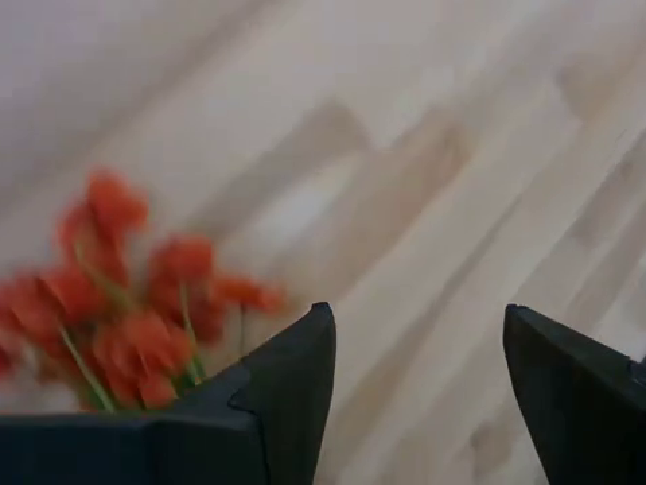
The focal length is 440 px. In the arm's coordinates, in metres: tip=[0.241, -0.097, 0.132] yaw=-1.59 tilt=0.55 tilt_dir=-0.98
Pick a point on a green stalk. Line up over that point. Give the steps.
Green stalk: at (98, 390)
Where the gripper would land: (284, 271)
Offset right in the picture ≈ -0.085 m
Offset up in the picture ≈ -0.042 m
Picture right, in the arm's axes = (cos(yaw), sin(yaw)) = (cos(-1.59), sin(-1.59)) = (-0.019, -1.000)
Picture up, in the arm's axes = (-sin(yaw), cos(yaw)) = (1.000, -0.019)
Move = offset right × picture right + offset up × picture up = -0.085 × (-0.019, -1.000) + (-0.042) × (1.000, -0.019) = (-0.040, 0.086) m
Target = tip + move = (0.241, -0.097) + (-0.040, 0.086) = (0.201, -0.011) m
Length of the move = √((-0.040)² + 0.086²) = 0.095 m
Lined up before moving (within 0.02 m)? 0.095 ≥ 0.02, so no
